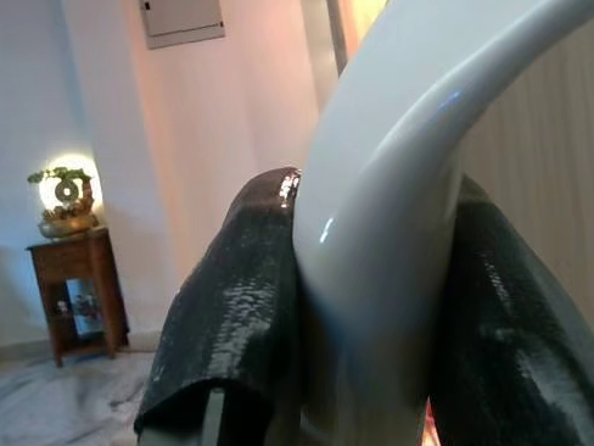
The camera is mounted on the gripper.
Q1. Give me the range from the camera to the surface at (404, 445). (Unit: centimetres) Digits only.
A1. 7.6

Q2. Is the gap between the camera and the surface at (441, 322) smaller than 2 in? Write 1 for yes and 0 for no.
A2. 0

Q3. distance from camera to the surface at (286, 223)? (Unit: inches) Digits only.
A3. 2.7

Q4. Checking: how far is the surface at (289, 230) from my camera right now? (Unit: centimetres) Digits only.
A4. 6.8

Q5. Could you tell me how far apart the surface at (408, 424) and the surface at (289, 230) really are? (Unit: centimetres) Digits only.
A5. 3.4

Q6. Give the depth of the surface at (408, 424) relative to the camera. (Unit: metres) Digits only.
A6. 0.073

